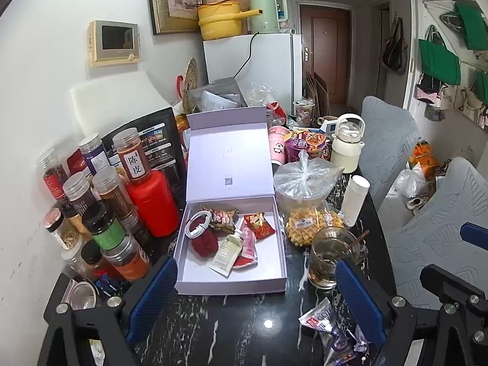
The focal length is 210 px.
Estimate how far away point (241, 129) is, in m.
0.566
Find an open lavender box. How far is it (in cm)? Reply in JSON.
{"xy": [230, 287], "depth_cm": 35.9}
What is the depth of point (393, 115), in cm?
65.2
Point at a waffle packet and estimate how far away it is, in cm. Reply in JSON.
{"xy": [304, 227], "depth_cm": 44.5}
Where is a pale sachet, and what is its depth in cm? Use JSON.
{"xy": [225, 256], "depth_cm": 42.8}
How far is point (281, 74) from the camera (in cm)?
93.4
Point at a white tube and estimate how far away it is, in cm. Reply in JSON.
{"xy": [355, 200], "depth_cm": 43.6}
